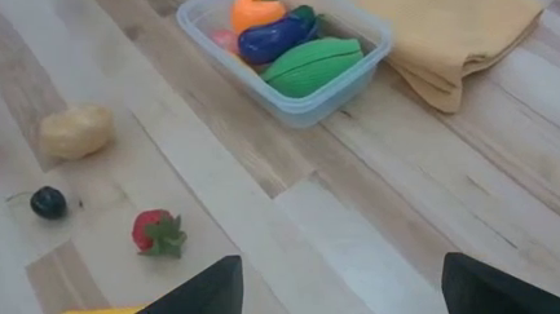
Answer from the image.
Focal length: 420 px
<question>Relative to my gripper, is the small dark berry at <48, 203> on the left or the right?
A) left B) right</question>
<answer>A)</answer>
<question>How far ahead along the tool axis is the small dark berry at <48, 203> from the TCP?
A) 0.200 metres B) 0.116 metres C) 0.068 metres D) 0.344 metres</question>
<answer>A)</answer>
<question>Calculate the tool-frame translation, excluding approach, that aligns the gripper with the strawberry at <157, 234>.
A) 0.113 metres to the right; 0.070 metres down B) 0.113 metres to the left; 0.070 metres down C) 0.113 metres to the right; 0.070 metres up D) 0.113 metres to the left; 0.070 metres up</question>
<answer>B)</answer>
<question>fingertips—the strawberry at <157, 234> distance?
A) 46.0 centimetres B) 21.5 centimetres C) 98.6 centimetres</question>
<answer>B)</answer>
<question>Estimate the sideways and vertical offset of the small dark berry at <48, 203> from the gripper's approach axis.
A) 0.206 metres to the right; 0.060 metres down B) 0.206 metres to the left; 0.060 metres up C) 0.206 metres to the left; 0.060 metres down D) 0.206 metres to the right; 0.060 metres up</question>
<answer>C)</answer>
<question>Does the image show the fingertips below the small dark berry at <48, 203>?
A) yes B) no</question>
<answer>A)</answer>
